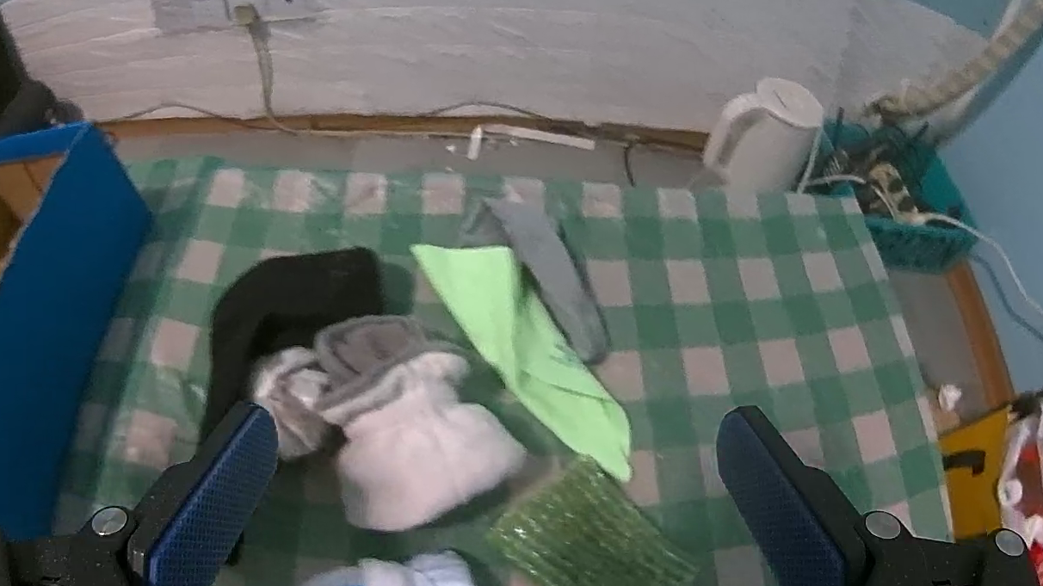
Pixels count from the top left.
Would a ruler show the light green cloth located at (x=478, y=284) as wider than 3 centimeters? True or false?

true

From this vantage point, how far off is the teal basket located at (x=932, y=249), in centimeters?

76.7 centimeters

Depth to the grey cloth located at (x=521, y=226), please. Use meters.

0.347 meters

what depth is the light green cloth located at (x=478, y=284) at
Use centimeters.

34.7 centimeters

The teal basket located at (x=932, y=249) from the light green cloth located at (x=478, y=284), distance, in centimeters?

94.6 centimeters

